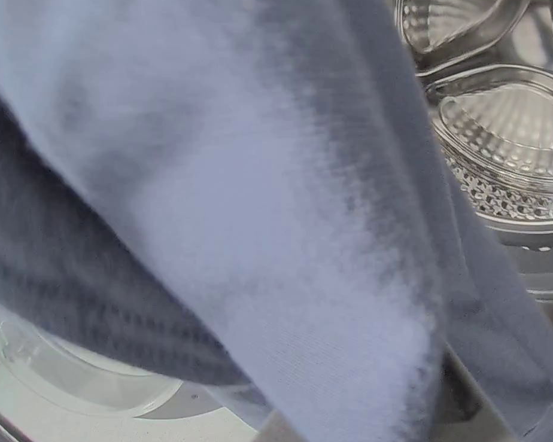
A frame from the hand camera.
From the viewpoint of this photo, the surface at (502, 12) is 274 mm away.
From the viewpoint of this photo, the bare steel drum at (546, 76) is 279 mm away.
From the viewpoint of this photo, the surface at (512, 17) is 265 mm away.
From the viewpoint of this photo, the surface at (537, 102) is 312 mm away.
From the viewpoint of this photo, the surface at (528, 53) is 280 mm away.
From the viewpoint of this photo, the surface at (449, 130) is 463 mm away.
